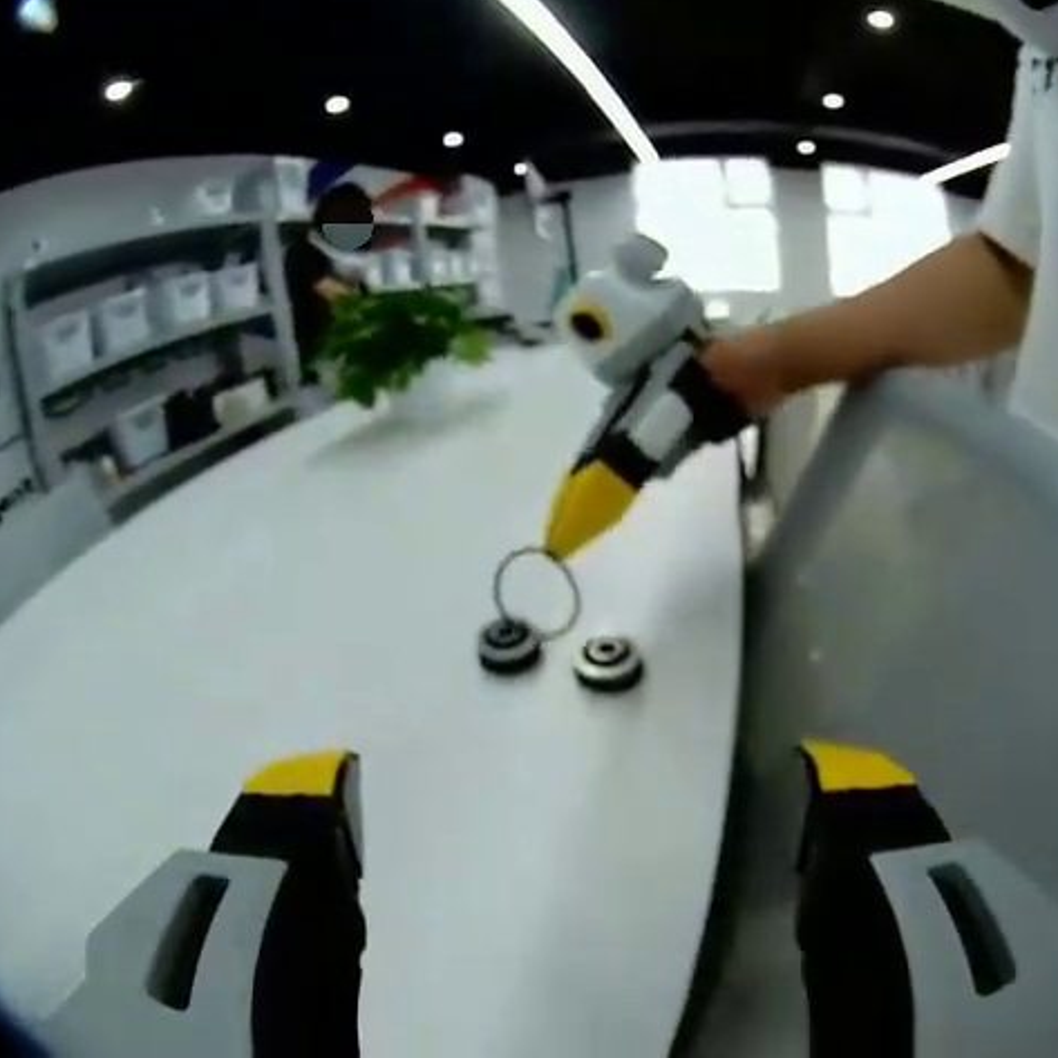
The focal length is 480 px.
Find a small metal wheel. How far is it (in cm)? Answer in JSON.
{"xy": [607, 667], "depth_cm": 27.1}
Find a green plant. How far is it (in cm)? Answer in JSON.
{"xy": [383, 341], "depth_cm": 76.7}
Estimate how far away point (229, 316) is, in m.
1.687
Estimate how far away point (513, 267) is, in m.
4.793
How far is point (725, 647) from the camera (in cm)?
29.6
